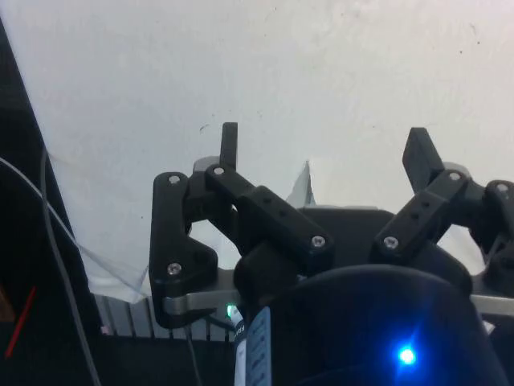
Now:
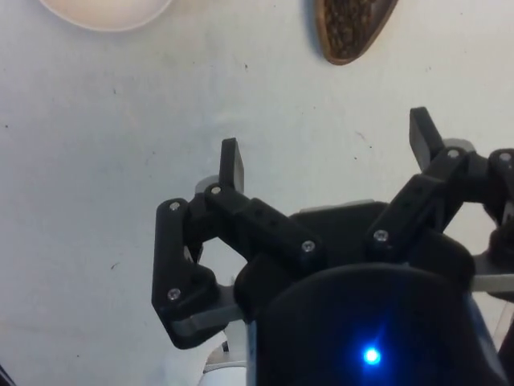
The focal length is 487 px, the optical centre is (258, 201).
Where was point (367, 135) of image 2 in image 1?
[480, 28]
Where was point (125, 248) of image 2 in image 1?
[219, 109]
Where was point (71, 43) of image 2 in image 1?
out of view
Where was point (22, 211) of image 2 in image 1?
[137, 49]
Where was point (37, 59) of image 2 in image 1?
out of view
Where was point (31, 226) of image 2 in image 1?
[141, 68]
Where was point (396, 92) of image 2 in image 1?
out of view
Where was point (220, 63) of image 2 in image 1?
out of view
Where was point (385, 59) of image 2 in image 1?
out of view
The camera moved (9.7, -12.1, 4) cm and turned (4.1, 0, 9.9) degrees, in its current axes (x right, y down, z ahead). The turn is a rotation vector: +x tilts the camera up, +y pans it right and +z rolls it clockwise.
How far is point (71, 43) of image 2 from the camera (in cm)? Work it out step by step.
Same point in image 1: out of view, so can't triangulate
Depth by eye ≈ 43.3 cm
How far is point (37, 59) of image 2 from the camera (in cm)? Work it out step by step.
Same point in image 1: out of view, so can't triangulate
Depth by eye ≈ 44.0 cm
